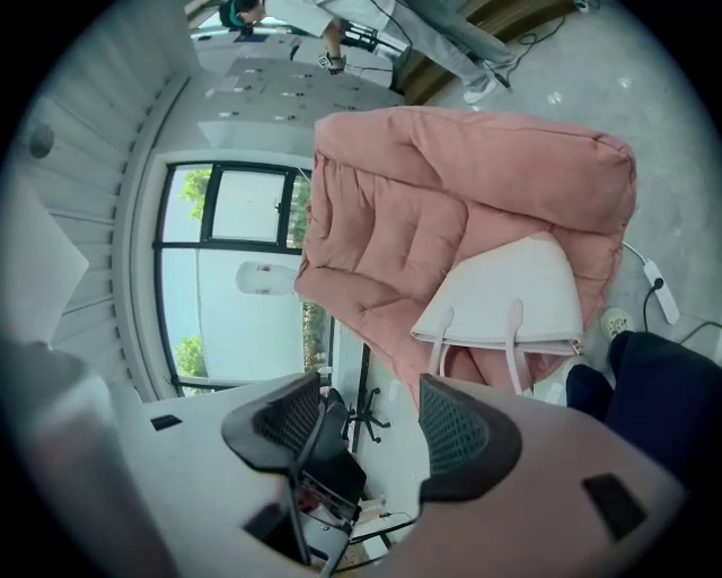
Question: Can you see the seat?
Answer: Yep

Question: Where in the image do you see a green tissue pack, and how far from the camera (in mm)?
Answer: The camera can't see the green tissue pack from here.

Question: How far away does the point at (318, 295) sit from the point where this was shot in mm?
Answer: 634 mm

